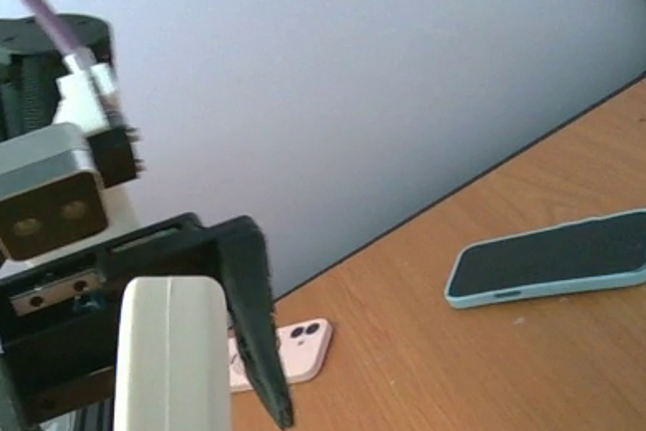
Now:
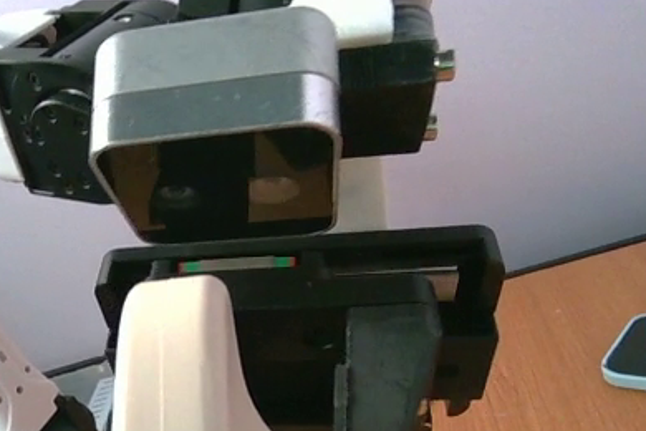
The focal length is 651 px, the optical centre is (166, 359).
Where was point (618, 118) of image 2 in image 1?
[410, 98]
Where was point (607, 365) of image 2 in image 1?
[449, 294]
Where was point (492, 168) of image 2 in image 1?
[324, 161]
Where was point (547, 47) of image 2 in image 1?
[335, 54]
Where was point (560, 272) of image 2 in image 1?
[402, 232]
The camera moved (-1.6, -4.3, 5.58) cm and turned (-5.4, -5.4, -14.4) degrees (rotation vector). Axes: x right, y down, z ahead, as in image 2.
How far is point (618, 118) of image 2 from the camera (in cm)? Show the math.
Same point in image 1: (410, 98)
Lens distortion: too large to triangulate
Depth by eye ≈ 59.1 cm
